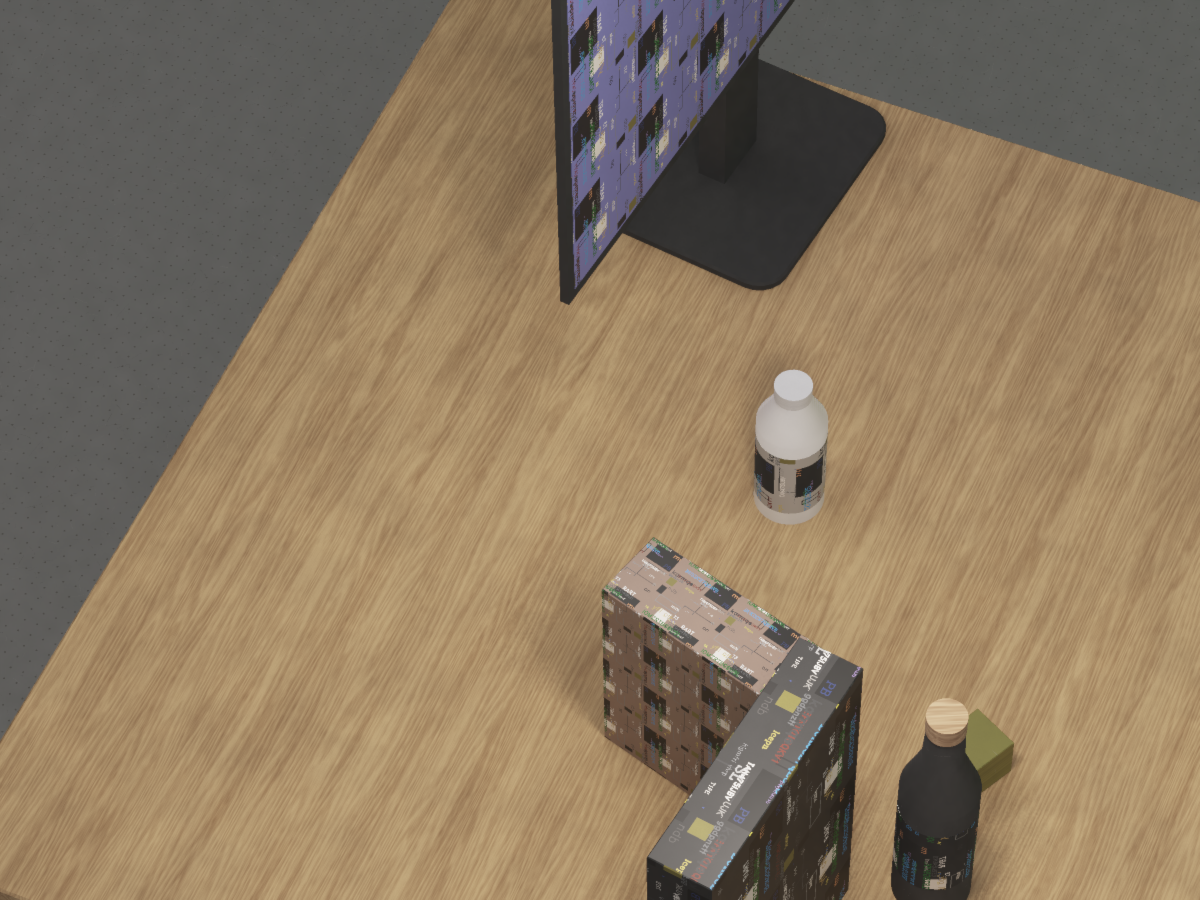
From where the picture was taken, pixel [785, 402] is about 3.3 metres away.
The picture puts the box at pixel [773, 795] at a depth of 2.9 metres.
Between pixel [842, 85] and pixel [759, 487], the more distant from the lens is pixel [842, 85].
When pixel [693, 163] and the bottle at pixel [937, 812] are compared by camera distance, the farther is pixel [693, 163].
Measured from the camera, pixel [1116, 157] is 4.9 metres away.
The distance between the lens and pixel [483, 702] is 3.3 metres.
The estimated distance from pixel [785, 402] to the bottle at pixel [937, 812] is 0.4 metres.
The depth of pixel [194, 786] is 3.3 metres.
